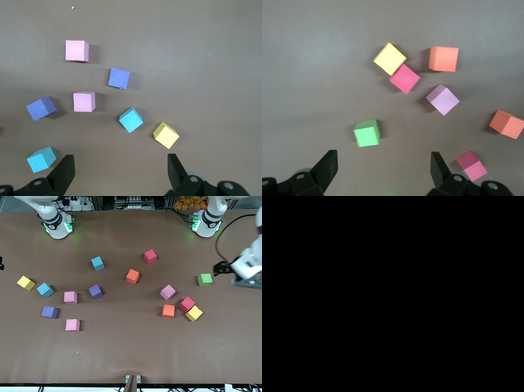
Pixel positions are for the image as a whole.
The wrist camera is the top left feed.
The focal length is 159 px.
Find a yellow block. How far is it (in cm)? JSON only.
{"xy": [166, 135], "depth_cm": 54.7}
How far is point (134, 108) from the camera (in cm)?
59.5
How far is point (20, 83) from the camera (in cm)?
57.6
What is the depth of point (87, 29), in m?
0.550
